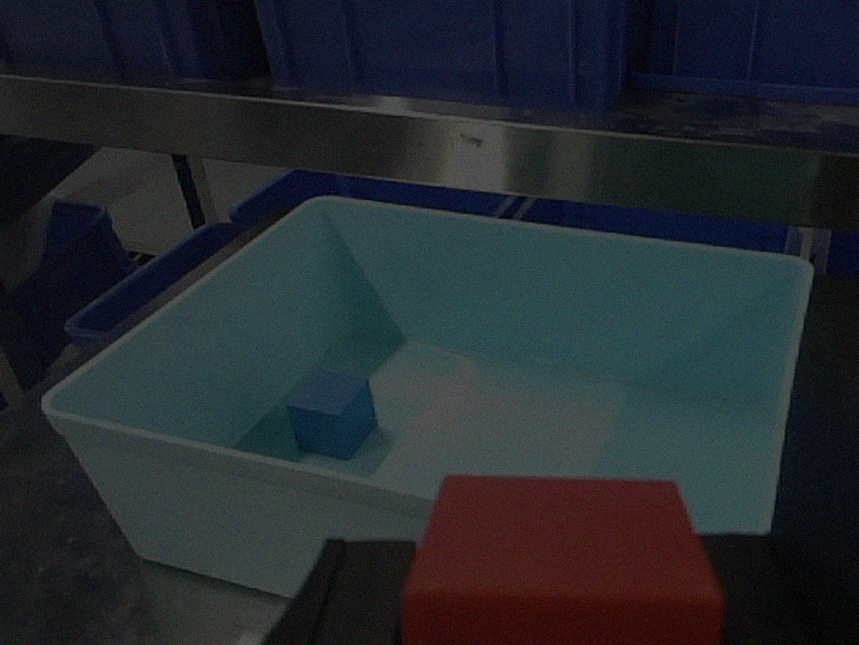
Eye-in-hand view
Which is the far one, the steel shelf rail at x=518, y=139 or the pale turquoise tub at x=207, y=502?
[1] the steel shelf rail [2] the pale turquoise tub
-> [1] the steel shelf rail
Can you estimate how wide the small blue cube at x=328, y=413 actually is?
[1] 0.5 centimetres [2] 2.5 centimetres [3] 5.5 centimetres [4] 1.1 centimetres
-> [3] 5.5 centimetres
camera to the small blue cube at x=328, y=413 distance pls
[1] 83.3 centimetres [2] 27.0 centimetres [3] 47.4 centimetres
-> [3] 47.4 centimetres
